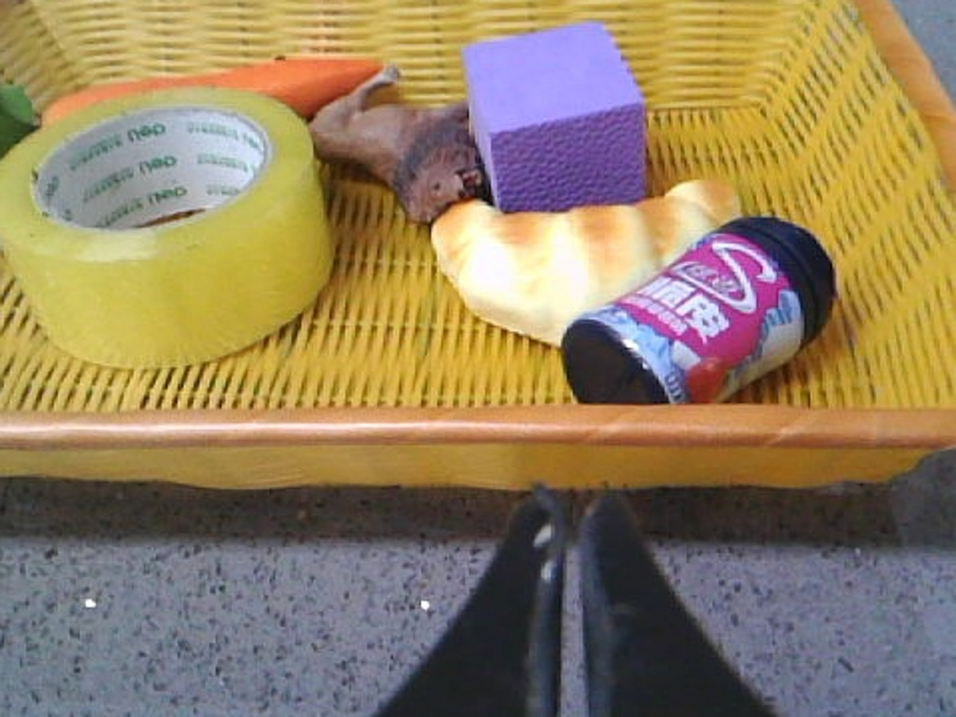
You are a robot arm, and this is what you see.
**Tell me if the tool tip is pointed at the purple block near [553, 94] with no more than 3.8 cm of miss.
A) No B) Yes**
B)

